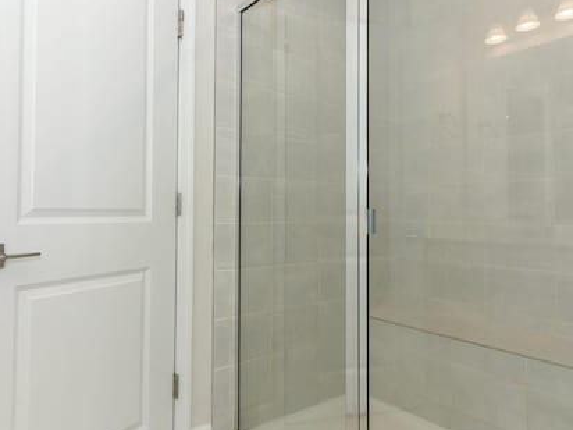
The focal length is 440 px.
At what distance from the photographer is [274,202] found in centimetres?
190

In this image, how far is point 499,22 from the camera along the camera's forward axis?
1.48 meters

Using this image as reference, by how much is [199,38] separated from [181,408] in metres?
1.51

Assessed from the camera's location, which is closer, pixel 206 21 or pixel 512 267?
pixel 512 267

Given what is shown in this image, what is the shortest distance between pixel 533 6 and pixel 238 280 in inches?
59.1

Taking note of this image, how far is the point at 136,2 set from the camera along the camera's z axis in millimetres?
1594

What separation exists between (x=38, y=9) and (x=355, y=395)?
161 centimetres

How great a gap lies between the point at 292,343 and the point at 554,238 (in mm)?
1037

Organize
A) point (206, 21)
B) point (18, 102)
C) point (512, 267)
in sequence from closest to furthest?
point (18, 102)
point (512, 267)
point (206, 21)

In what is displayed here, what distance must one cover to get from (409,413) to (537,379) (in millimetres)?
465

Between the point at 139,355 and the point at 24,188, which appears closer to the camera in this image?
the point at 24,188

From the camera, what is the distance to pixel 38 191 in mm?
1350

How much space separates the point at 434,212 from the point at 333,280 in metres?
0.45

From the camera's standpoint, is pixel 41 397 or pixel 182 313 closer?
pixel 41 397

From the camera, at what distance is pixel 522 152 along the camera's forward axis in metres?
1.45

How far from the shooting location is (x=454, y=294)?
1.69 metres

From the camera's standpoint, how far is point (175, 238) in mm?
1765

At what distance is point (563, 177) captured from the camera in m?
1.35

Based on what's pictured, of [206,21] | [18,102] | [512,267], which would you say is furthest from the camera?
[206,21]

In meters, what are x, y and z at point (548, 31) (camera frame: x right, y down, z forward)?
(0.81, -0.57, 1.36)

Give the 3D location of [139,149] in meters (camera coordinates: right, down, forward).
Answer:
(-0.54, -0.24, 1.63)

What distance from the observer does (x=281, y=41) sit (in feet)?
6.11

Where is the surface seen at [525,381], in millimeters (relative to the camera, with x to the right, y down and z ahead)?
(837, 585, 1580)
